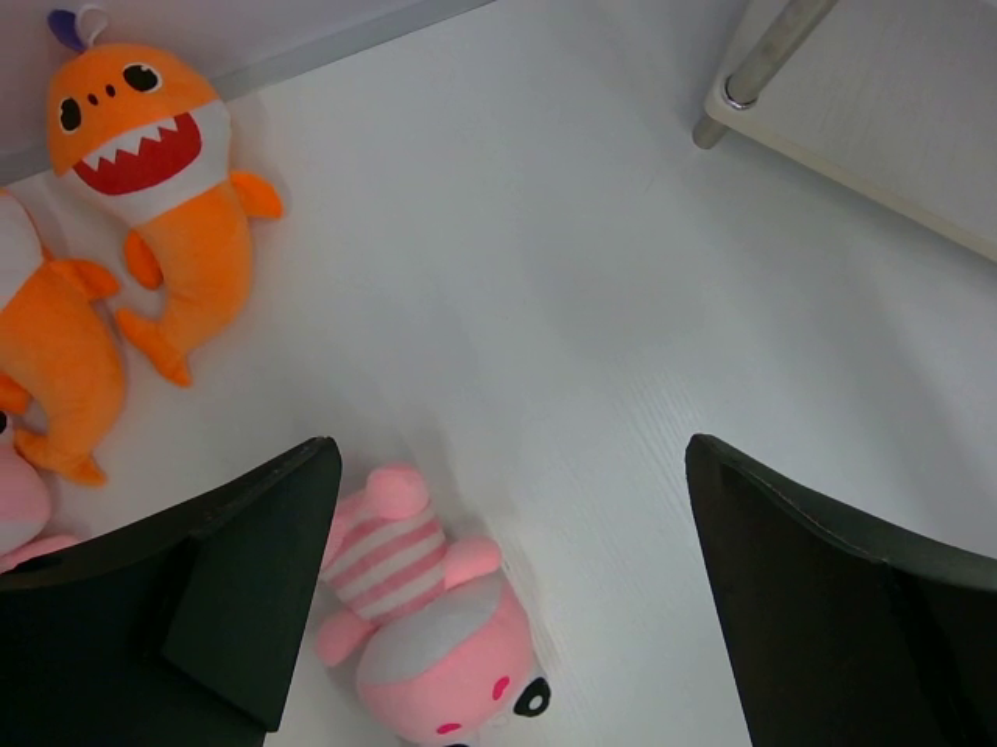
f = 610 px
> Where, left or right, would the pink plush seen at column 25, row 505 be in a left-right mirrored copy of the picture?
Right.
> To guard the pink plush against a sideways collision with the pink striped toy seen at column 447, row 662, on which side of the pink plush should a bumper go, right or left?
Right.
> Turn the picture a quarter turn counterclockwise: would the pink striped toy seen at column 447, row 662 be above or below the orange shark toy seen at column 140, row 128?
Above.
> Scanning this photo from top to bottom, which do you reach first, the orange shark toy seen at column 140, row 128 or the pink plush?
The orange shark toy.
